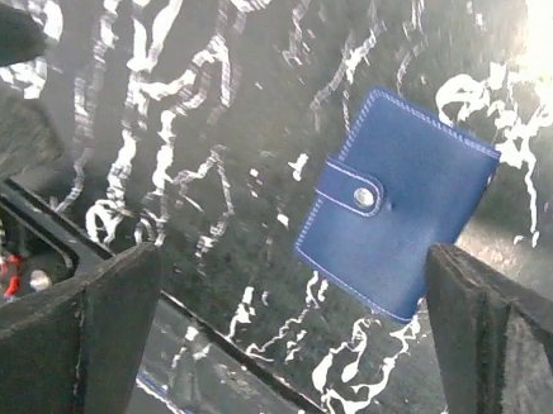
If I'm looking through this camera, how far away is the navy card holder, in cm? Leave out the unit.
25.0
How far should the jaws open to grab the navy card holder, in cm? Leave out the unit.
7.7
